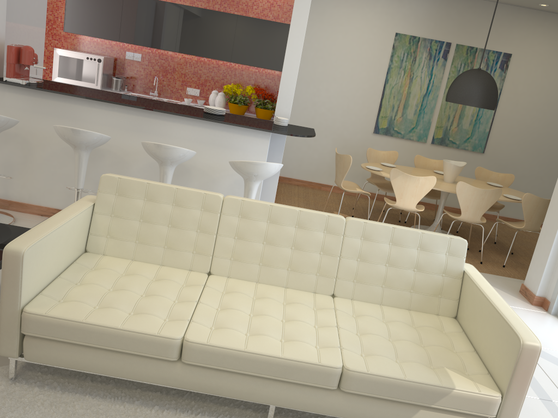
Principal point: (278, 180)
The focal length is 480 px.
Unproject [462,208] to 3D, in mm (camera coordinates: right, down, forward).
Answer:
(2062, 310, 5409)

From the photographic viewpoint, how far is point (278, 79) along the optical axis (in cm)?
728

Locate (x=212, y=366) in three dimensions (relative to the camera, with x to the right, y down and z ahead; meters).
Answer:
(-0.32, 0.89, 2.32)

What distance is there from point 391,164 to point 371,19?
2.15 meters

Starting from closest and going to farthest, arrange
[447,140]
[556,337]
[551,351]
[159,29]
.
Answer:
[551,351], [556,337], [159,29], [447,140]

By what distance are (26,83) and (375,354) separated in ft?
12.1

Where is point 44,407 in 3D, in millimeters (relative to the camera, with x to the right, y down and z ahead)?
(-1118, 1085, 2304)

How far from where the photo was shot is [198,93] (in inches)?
290

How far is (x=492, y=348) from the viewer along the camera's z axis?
2507 millimetres

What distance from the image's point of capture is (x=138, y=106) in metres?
4.22

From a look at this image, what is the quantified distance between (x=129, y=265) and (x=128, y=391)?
0.73m

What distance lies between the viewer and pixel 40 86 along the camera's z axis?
14.3 ft

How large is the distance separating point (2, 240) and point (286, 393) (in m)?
1.99

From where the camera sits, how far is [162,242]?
9.87 ft

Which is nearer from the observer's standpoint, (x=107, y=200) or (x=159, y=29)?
(x=107, y=200)

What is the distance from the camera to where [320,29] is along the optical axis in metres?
7.10

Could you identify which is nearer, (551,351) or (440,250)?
(440,250)

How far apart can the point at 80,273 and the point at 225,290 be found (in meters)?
0.83

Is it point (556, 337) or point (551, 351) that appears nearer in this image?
point (551, 351)

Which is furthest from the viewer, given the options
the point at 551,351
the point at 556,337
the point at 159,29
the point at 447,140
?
the point at 447,140

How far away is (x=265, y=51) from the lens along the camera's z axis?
22.5ft

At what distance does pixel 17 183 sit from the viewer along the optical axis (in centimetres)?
453

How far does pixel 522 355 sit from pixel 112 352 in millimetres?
1955
